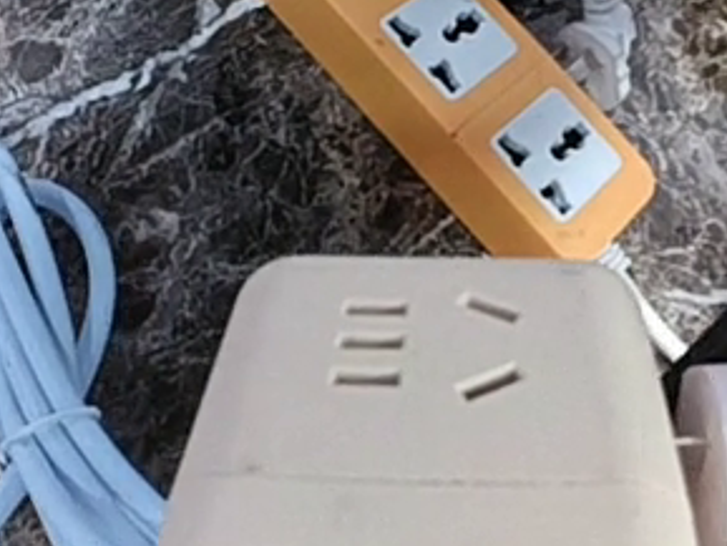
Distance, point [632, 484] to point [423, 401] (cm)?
2.5

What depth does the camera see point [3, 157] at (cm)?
20.2

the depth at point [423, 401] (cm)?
9.4

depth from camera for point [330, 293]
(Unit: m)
0.111

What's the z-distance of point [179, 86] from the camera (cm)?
26.4

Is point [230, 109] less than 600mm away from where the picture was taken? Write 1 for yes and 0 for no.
1

